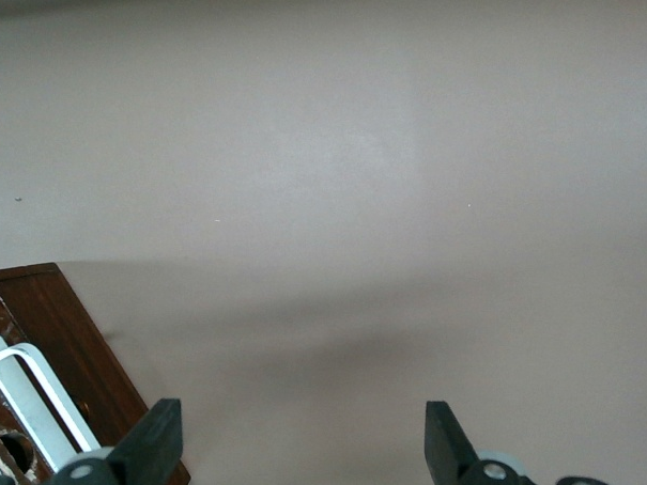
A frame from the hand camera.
**Question:** Say the depth of the spot at pixel x=13, y=142. [mm] Answer in JSON.
**Answer:** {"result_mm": 549}

**Question:** From the camera, how far is the spot at pixel x=89, y=199 in mm? Answer in JSON.
**Answer:** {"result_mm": 555}

**Question:** The spot at pixel x=339, y=438 is how far from the camera in mm? Answer in JSON.
**Answer:** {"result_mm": 587}

